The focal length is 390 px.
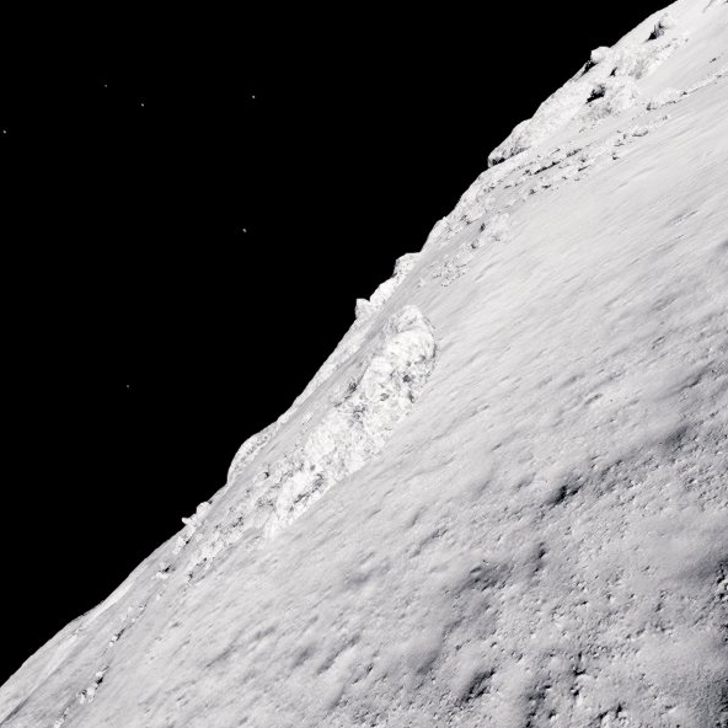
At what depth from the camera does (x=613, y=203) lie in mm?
20655

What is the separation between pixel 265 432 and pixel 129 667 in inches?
839

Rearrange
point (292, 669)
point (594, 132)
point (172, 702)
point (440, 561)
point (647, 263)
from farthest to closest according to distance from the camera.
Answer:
1. point (594, 132)
2. point (647, 263)
3. point (172, 702)
4. point (292, 669)
5. point (440, 561)

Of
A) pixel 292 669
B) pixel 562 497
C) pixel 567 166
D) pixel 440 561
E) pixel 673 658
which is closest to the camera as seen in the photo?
pixel 673 658

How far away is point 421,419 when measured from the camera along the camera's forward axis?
15.8m

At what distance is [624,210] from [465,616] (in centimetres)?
1989

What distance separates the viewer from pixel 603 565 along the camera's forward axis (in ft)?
19.9

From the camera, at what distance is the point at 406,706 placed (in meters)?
6.48

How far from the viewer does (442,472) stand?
38.7 feet

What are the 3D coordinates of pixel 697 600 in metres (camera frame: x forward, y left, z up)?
(4.82, -3.91, -2.77)

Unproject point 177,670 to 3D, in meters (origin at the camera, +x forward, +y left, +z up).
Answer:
(13.44, 6.32, -10.37)

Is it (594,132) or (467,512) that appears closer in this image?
(467,512)

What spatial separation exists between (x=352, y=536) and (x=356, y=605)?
281cm

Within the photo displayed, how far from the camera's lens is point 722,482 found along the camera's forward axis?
580 cm

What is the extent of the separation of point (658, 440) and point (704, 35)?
8074cm

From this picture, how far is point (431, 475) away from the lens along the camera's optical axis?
12121mm

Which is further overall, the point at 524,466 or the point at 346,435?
the point at 346,435

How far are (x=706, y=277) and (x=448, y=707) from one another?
11.8 m

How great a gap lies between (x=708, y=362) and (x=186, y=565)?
2439cm

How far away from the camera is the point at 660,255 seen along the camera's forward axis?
44.4 ft

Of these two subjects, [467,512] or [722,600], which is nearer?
[722,600]

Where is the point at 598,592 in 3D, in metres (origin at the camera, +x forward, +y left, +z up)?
(5.76, -3.30, -3.22)

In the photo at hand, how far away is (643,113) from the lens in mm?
34956
